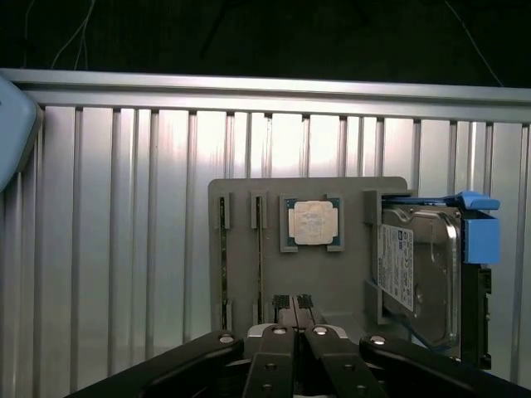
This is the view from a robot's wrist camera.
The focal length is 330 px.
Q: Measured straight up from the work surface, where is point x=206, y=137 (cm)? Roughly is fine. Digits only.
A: 0
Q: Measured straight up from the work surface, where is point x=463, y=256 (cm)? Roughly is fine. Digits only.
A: 16
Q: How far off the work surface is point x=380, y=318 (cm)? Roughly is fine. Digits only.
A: 4
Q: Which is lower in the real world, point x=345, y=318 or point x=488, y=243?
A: point x=345, y=318
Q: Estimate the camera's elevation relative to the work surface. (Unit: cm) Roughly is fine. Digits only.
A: 34
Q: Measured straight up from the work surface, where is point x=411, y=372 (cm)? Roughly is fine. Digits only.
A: 26
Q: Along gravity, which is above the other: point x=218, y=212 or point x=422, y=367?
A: point x=422, y=367
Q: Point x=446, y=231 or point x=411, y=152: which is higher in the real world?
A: point x=446, y=231
